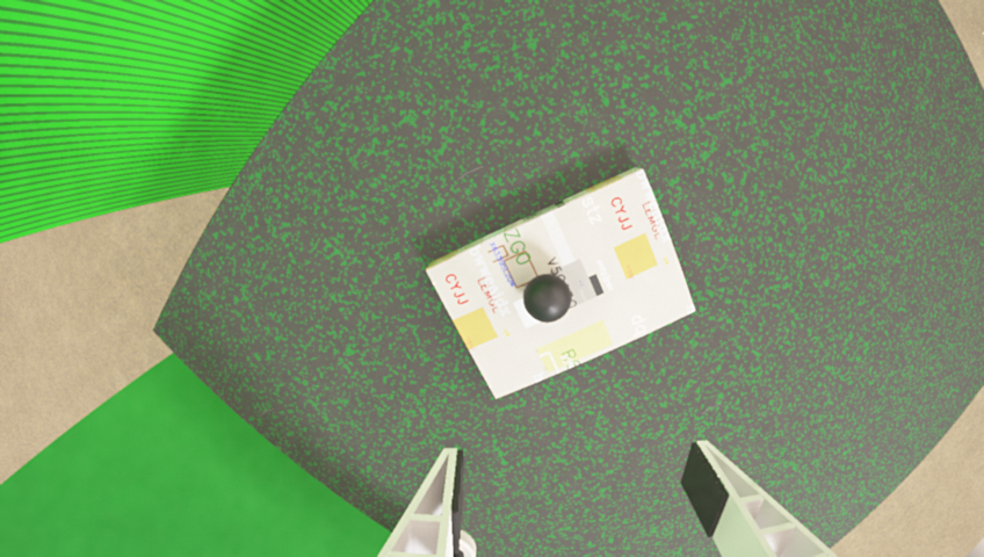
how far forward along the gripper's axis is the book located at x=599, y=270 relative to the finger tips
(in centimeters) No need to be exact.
27

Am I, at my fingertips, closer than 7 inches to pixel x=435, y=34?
no

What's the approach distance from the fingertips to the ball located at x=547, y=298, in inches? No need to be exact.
9

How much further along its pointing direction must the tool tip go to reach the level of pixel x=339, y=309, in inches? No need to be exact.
12

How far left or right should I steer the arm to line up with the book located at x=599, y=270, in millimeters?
67 right

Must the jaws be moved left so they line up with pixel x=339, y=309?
yes

